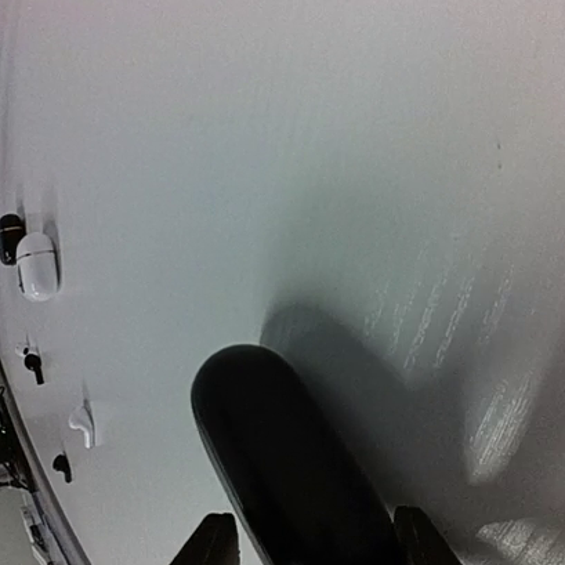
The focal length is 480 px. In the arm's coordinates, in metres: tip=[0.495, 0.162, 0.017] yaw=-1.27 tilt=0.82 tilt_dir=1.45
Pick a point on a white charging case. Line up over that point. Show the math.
White charging case: pixel (36, 252)
Where the gripper would land: (313, 535)
Offset right in the image ≈ -0.249 m
Offset up in the image ≈ 0.054 m
Image right, in the arm's axes = (cos(yaw), sin(yaw)) = (cos(-1.27), sin(-1.27)) = (0.296, -0.955)
Image up, in the arm's axes = (-sin(yaw), cos(yaw)) = (0.955, 0.296)
Move = offset right × image right + offset up × image up = -0.249 × (0.296, -0.955) + 0.054 × (0.955, 0.296) = (-0.022, 0.254) m
New position = tip + move = (0.495, 0.162) + (-0.022, 0.254) = (0.473, 0.416) m
Distance to move = √((-0.022)² + 0.254²) = 0.255 m
Lined up before moving (within 0.02 m)? 0.255 ≥ 0.02, so no
